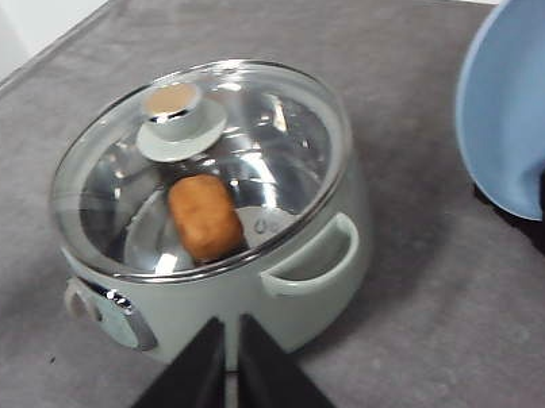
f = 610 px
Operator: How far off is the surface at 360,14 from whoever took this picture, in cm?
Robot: approx. 80.8 centimetres
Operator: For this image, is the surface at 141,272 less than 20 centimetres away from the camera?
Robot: no
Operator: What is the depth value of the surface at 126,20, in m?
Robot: approx. 0.954 metres
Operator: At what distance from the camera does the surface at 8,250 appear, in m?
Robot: approx. 0.642 metres
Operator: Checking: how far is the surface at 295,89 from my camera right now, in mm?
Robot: approx. 505 millimetres
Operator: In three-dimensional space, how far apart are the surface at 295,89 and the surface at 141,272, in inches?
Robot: approx. 8.0 inches
